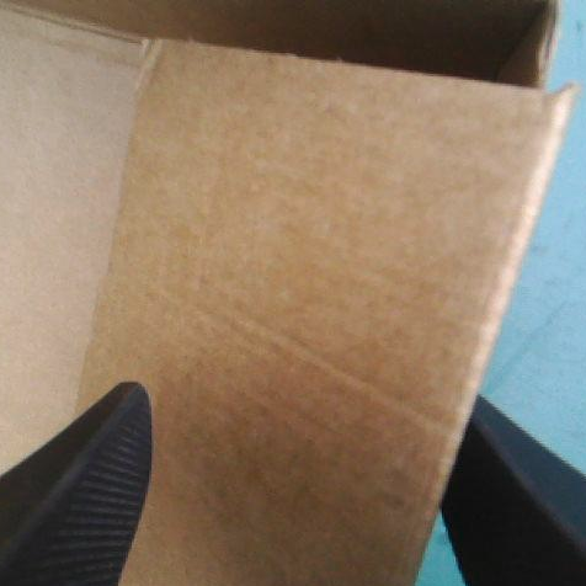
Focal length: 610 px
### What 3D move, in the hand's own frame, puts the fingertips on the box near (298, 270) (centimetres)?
right: 0.1 cm, up: 3.0 cm, forward: 1.0 cm

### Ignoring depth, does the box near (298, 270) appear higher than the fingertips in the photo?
yes

